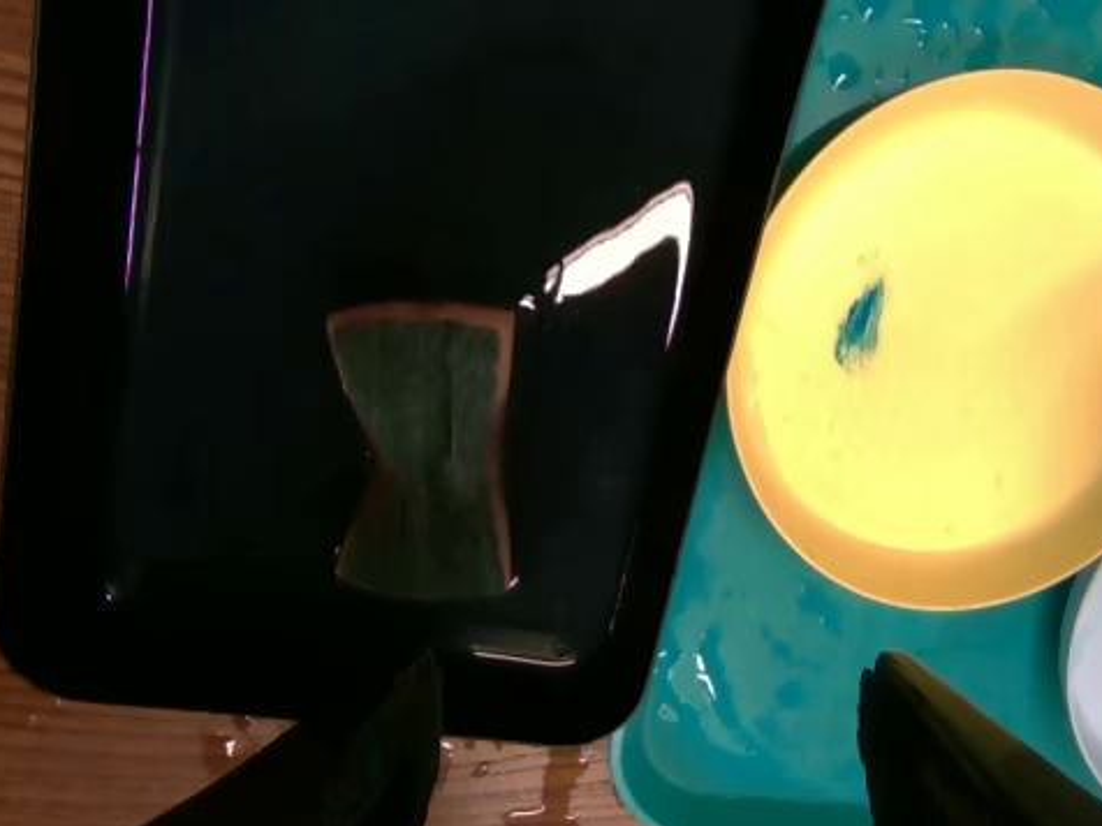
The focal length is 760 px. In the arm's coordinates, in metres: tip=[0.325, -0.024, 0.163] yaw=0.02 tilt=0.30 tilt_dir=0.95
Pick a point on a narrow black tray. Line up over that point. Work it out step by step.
Narrow black tray: at (260, 186)
Spot straight below the gripper: (564, 412)
Offset right in the image ≈ -0.091 m
Offset up in the image ≈ 0.073 m
Image right, in the arm's axes = (cos(yaw), sin(yaw)) = (cos(0.02), sin(0.02)) = (1.000, 0.020)
Image up, in the arm's axes = (-sin(yaw), cos(yaw)) = (-0.020, 1.000)
Move = offset right × image right + offset up × image up = -0.091 × (1.000, 0.020) + 0.073 × (-0.020, 1.000) = (-0.092, 0.071) m
Goal = tip + move = (0.325, -0.024) + (-0.092, 0.071) = (0.233, 0.047) m
Distance to move = √((-0.092)² + 0.071²) = 0.116 m
Lined up before moving (within 0.02 m)? 0.116 ≥ 0.02, so no
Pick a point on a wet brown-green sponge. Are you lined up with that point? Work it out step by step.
Wet brown-green sponge: at (424, 452)
Spot straight below the gripper: (564, 412)
Offset right in the image ≈ -0.043 m
Offset up in the image ≈ -0.006 m
Image right, in the arm's axes = (cos(yaw), sin(yaw)) = (cos(0.02), sin(0.02)) = (1.000, 0.020)
Image up, in the arm's axes = (-sin(yaw), cos(yaw)) = (-0.020, 1.000)
Move = offset right × image right + offset up × image up = -0.043 × (1.000, 0.020) + (-0.006) × (-0.020, 1.000) = (-0.043, -0.007) m
Goal = tip + move = (0.325, -0.024) + (-0.043, -0.007) = (0.282, -0.031) m
Distance to move = √((-0.043)² + (-0.007)²) = 0.044 m
Lined up (within 0.02 m)? 0.044 ≥ 0.02, so no
